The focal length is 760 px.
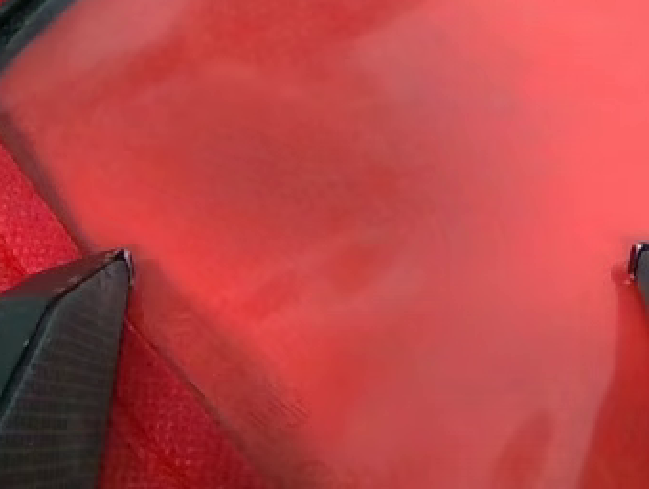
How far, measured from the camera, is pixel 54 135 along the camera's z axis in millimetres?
112

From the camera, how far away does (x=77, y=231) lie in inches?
4.15

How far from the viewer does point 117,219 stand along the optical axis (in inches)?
4.19

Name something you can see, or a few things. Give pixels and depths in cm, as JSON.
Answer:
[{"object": "table tennis paddle", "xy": [466, 173], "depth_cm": 11.1}]

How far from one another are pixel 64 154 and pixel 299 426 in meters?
0.053

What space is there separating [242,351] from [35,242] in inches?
1.23

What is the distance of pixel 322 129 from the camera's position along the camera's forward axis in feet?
0.373

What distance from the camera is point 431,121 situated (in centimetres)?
11.4

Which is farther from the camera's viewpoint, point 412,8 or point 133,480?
point 412,8

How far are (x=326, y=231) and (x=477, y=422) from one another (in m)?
0.033

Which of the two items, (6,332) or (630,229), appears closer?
(6,332)

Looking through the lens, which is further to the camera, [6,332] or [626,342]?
[626,342]

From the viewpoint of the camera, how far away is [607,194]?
4.32 inches

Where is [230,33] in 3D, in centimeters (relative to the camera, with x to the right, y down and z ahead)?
(-1.5, -3.4, 12.0)

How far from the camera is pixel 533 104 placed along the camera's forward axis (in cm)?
11.5

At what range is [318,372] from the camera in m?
0.098

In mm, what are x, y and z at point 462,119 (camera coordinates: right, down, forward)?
(21, -19, 114)

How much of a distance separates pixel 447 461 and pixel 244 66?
2.58 inches
